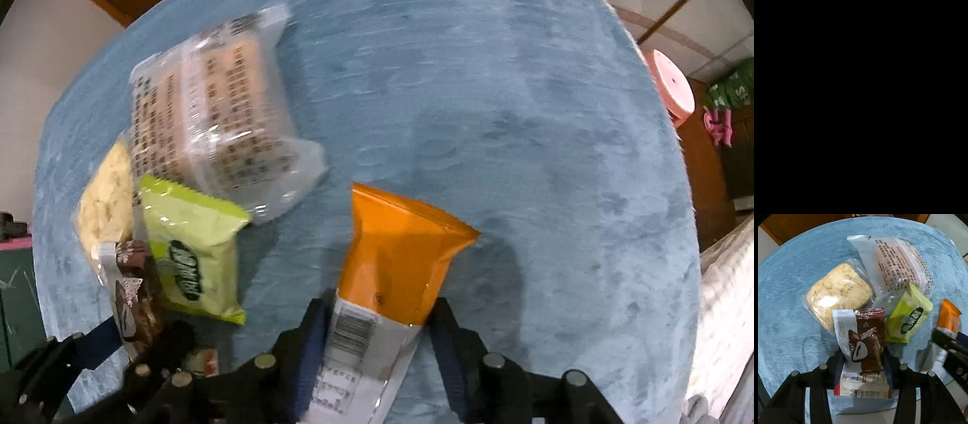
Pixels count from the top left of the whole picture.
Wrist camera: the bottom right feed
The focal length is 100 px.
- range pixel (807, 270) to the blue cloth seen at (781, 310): 6.6 centimeters
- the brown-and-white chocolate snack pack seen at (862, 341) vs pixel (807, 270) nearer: the brown-and-white chocolate snack pack seen at (862, 341)
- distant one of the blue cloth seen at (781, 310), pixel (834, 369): the blue cloth seen at (781, 310)
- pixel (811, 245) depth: 11.7 centimeters
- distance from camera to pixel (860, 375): 9.3 centimeters
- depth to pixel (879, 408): 8.8 centimeters
